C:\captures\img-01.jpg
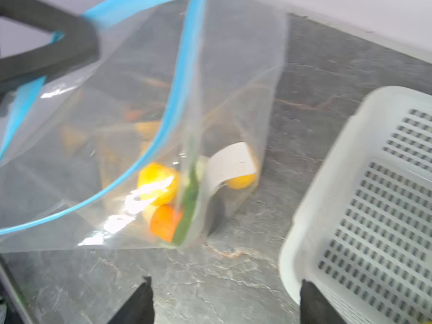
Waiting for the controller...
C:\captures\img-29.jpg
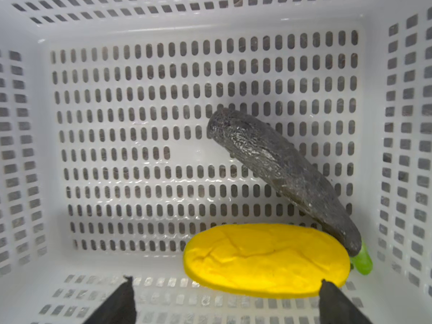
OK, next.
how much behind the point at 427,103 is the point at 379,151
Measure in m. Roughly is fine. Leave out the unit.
0.04
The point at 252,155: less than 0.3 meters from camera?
Yes.
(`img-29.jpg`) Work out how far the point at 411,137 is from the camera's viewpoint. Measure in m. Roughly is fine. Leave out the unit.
0.15
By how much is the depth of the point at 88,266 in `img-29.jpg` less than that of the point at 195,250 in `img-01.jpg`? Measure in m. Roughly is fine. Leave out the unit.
0.13
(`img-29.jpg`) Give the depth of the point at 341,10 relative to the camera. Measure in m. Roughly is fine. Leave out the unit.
0.17
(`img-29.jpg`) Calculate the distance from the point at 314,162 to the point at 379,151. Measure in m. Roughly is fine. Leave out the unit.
0.05
